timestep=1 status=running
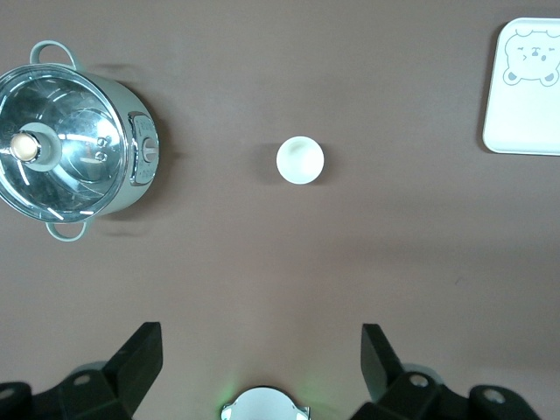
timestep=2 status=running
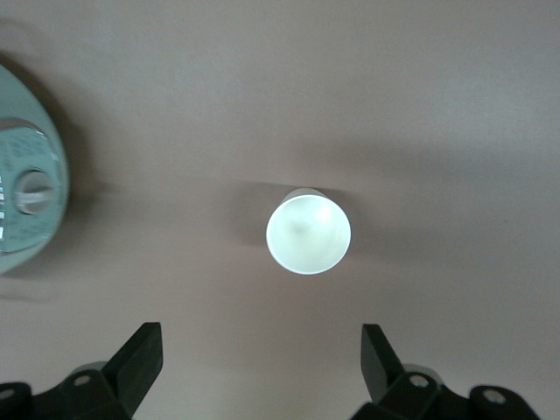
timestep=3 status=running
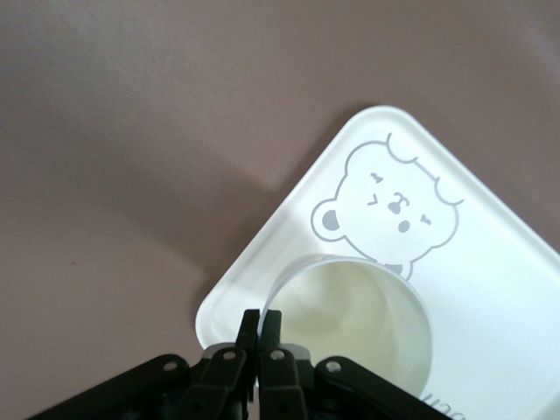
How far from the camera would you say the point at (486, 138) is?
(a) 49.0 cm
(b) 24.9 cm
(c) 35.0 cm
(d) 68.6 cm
(b) 24.9 cm
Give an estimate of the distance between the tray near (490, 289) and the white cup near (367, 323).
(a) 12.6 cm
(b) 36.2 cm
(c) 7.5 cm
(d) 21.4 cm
(a) 12.6 cm
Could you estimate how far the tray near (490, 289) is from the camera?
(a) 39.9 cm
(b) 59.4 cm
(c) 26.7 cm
(c) 26.7 cm
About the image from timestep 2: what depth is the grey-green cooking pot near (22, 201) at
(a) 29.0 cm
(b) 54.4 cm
(a) 29.0 cm
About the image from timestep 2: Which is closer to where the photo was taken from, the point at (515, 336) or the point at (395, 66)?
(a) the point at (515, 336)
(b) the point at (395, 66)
(b) the point at (395, 66)
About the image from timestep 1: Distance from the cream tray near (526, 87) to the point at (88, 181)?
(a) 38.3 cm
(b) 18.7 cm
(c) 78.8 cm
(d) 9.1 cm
(c) 78.8 cm
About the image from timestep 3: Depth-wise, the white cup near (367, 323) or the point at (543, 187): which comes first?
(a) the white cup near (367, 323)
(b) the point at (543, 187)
(a) the white cup near (367, 323)
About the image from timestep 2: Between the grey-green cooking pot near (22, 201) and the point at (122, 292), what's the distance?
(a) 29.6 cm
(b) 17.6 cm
(b) 17.6 cm
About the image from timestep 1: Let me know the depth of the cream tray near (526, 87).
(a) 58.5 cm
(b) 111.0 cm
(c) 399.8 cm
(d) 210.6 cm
(a) 58.5 cm
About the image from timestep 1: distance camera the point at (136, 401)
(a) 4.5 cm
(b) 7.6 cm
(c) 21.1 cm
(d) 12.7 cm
(d) 12.7 cm
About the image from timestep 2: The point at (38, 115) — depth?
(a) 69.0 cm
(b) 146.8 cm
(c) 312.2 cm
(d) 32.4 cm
(d) 32.4 cm
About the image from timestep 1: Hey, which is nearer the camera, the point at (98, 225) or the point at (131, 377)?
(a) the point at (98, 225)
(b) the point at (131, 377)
(b) the point at (131, 377)
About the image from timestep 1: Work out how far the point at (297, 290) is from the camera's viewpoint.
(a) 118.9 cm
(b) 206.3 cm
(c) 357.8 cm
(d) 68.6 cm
(d) 68.6 cm
